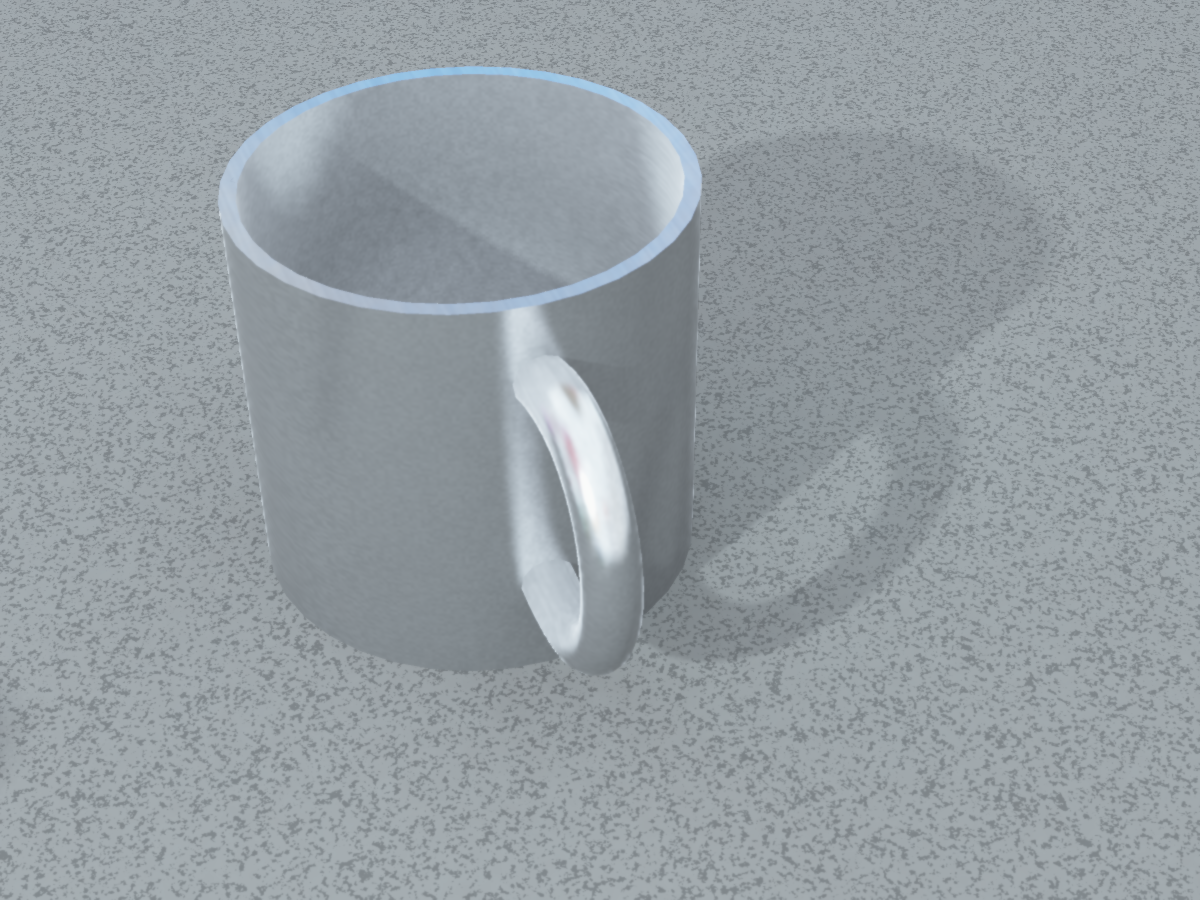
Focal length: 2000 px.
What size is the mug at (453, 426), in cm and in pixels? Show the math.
Real size ≈ 11.3 cm
Edge pixels: (447, 669), (463, 67)
Size in the image = sqrt((463 - 447)^2 + (669 - 67)^2) = 602 px
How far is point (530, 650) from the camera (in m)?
0.36
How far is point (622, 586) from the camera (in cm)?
30.8
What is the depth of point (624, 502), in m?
0.31
